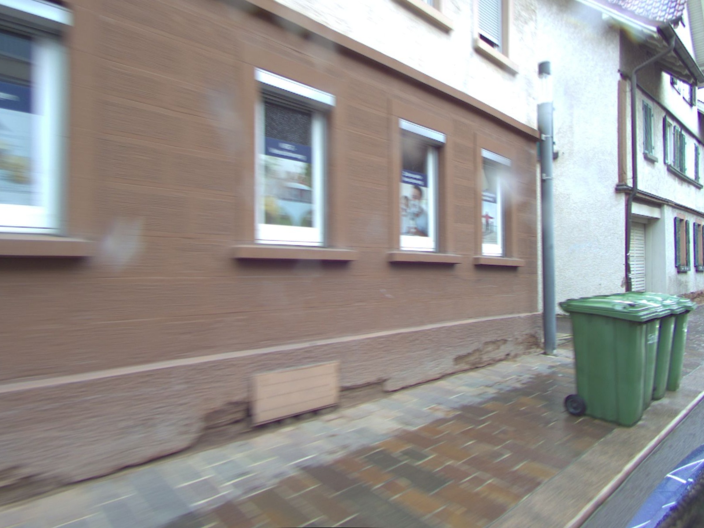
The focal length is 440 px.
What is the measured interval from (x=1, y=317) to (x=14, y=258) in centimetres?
34

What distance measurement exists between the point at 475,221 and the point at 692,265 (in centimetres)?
1258

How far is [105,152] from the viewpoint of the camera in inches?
111

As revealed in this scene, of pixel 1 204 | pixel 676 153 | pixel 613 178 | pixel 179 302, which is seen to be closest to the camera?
pixel 1 204

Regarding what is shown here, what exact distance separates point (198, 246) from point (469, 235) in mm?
3791

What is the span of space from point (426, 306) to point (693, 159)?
50.1ft

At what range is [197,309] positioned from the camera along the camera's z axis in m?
3.24

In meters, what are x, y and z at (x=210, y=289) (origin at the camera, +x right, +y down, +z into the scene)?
(-1.10, 0.19, 3.34)

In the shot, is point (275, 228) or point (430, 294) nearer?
point (275, 228)

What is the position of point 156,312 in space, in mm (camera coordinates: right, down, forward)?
(-1392, 332, 3042)

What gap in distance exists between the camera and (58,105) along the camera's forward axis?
2.78 meters

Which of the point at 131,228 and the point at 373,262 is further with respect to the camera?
the point at 373,262

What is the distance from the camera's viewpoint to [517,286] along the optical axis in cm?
688

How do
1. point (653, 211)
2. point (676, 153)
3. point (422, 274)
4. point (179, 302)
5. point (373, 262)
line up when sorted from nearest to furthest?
point (179, 302) → point (373, 262) → point (422, 274) → point (653, 211) → point (676, 153)

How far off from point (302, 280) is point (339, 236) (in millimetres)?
598

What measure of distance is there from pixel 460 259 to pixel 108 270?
13.2 feet

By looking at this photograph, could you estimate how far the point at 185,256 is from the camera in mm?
3199

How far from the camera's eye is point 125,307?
2.91 m

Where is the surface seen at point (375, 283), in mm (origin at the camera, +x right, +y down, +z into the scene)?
(245, 195, 4617)

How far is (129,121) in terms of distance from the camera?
2.92 m

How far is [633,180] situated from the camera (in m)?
10.8

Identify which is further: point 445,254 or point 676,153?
point 676,153

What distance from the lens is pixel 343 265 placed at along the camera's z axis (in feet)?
14.1
